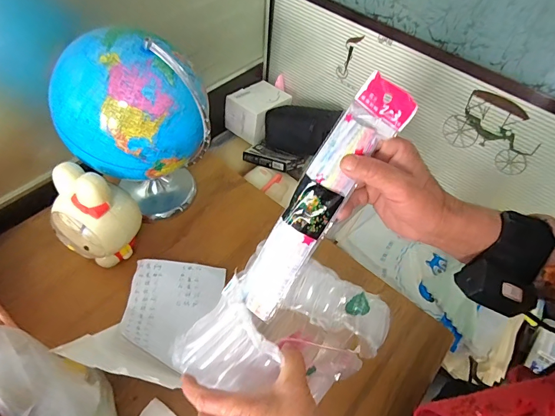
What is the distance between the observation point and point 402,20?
735mm

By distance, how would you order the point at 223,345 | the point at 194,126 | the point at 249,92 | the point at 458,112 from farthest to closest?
1. the point at 249,92
2. the point at 458,112
3. the point at 194,126
4. the point at 223,345

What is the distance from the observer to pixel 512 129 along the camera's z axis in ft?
2.389

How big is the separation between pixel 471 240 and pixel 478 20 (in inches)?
20.71

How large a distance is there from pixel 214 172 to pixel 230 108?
250 millimetres

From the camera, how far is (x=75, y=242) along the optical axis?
0.576m

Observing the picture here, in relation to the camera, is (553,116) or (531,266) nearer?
(531,266)

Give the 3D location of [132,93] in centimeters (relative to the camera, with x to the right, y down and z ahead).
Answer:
(-18.3, -14.5, 46.1)

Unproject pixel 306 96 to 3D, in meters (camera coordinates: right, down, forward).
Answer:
(0.080, -0.307, 1.004)

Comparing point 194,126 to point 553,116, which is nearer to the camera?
point 194,126

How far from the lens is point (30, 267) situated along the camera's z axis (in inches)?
23.59

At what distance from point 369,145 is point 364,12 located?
1.917 ft

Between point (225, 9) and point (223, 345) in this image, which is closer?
point (223, 345)

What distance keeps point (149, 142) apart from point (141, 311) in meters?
0.266

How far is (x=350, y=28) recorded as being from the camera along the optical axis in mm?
815

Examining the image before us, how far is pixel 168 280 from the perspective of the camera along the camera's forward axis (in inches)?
23.15

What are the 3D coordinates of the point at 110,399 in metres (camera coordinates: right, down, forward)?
(-0.213, 0.245, 0.464)

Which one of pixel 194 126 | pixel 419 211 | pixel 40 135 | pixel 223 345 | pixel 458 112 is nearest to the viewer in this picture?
pixel 419 211

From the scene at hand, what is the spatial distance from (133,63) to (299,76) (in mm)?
596

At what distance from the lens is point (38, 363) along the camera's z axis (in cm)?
39.7

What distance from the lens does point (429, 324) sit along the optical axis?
617 millimetres

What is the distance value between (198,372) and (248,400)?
0.071 metres

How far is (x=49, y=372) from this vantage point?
0.397 meters
